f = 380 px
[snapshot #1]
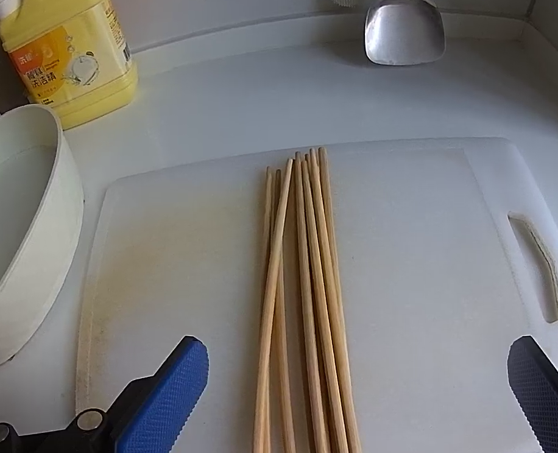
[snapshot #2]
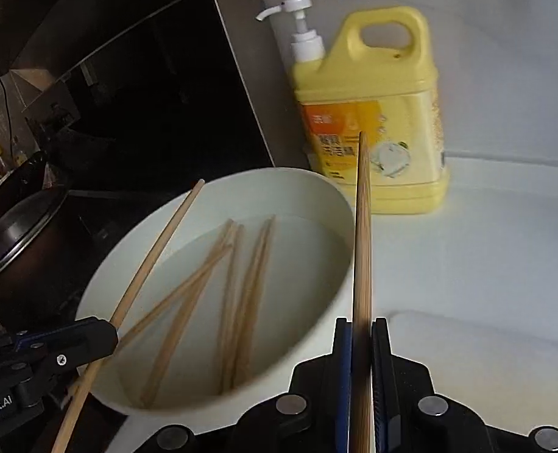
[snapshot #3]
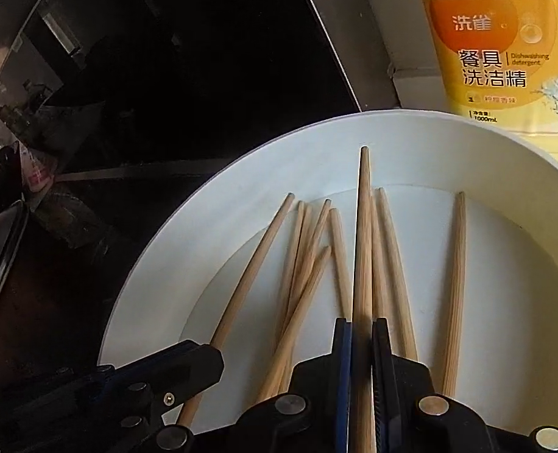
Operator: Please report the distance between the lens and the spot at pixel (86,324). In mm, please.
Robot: 258mm
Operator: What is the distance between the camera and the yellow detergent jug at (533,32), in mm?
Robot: 140mm
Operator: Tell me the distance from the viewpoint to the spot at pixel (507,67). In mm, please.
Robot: 166mm
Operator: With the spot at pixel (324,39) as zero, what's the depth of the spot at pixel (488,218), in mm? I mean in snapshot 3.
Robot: -33mm
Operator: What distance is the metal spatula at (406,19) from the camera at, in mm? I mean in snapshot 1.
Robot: 350mm
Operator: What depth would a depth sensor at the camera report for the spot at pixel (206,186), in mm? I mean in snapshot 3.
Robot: 253mm
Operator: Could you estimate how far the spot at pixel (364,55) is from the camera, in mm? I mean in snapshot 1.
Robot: 417mm
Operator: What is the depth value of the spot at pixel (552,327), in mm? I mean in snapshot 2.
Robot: 225mm
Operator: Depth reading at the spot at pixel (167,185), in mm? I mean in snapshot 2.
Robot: 632mm
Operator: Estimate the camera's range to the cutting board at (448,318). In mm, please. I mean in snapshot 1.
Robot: 225mm
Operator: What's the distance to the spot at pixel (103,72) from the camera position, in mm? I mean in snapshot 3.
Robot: 377mm
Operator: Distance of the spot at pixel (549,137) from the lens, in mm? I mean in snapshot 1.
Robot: 314mm
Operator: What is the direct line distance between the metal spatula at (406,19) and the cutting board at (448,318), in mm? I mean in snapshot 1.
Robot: 317mm
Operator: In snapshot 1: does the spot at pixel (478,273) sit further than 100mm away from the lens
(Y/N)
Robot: Y
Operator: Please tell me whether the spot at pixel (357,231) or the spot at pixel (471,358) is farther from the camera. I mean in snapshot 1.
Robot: the spot at pixel (357,231)
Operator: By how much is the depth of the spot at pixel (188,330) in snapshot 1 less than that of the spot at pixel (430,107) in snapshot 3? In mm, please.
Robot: 54mm
